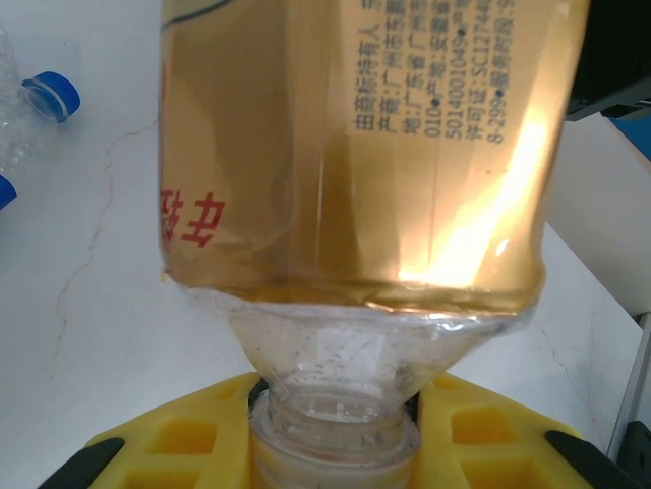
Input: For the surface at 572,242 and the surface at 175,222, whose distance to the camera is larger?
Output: the surface at 572,242
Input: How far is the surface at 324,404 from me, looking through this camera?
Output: roughly 6.2 centimetres
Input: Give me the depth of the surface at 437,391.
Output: roughly 7.8 centimetres
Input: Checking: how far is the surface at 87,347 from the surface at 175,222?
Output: roughly 21.2 centimetres
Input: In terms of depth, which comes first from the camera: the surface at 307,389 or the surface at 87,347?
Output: the surface at 307,389
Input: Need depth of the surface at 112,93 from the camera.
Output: roughly 33.3 centimetres
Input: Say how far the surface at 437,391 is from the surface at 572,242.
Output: roughly 62.2 centimetres
